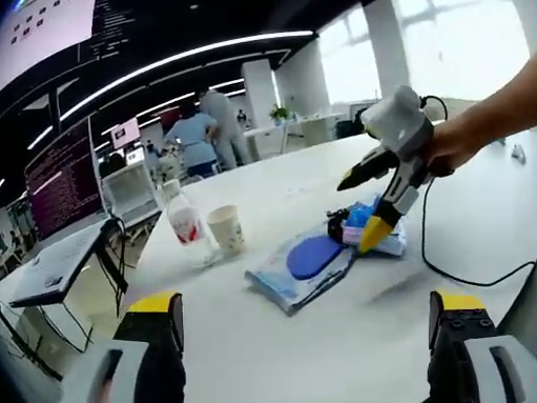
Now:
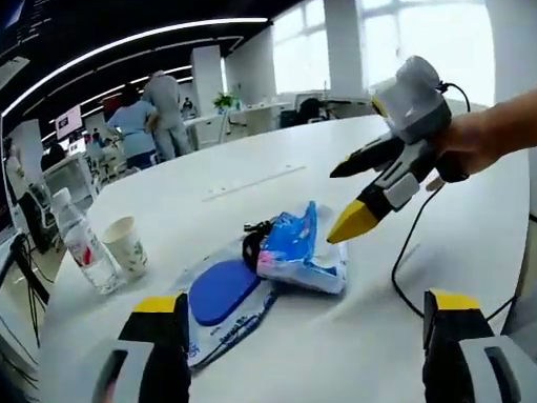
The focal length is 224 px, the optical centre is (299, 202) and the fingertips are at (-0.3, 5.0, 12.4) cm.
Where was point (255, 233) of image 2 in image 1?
[335, 218]
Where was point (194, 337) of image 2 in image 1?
[293, 287]
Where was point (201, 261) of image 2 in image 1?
[293, 238]
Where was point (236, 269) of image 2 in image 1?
[325, 241]
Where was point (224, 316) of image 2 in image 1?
[317, 271]
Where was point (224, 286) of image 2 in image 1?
[316, 252]
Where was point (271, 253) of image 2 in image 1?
[352, 227]
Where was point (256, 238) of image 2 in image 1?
[337, 221]
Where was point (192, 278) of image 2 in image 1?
[287, 249]
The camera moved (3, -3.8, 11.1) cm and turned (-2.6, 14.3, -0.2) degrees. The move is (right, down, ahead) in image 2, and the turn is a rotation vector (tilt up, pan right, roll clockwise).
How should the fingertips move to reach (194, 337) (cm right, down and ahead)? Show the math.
Match in image 1: (293, 287)
Lens distortion: too large to triangulate
Depth ≈ 19.1 cm
Right of the camera ≈ -11.4 cm
Down from the camera ≈ 14.7 cm
Offset = (right, down, depth) - fingertips = (-11.4, 14.7, 19.1) - (-0.3, 5.0, 12.4) = (-11.1, 9.7, 6.7) cm
Between the fingers? no
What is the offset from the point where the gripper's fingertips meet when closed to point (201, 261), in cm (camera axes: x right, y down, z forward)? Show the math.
Match in image 1: (293, 238)
Lens distortion: too large to triangulate
Depth ≈ 29.6 cm
Right of the camera ≈ -14.4 cm
Down from the camera ≈ 8.6 cm
Offset = (right, down, depth) - fingertips = (-14.4, 8.6, 29.6) - (-0.3, 5.0, 12.4) = (-14.1, 3.6, 17.2) cm
Between the fingers? no
